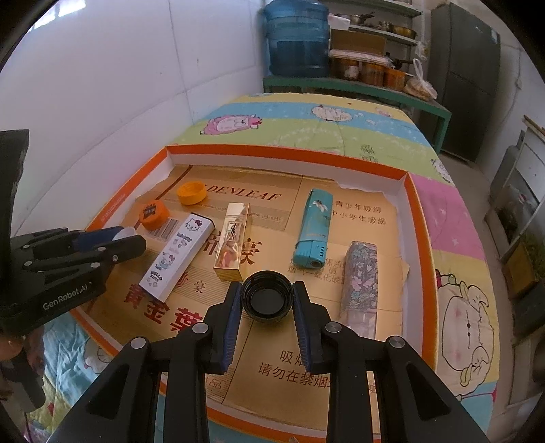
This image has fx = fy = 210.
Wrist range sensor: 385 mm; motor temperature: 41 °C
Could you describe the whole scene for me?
A table covered with a colorful patterned cloth holds a large tray with small blocks, round caps and other little items inside. Black gripper fingers reach in from the bottom and the left, and one pair is at a round black object. Behind the table, a green stand holds a blue water jug and metal pots, with a white wall on the left and a tiled floor on the right.
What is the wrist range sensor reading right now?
The wrist range sensor reads 385 mm.
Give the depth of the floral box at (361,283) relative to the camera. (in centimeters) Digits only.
11.9
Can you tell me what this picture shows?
A wooden-bottomed tray with a white and orange rim holds several small objects on a colorful tablecloth, with black robot grippers reaching into view.
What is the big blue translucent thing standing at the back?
A large water jug
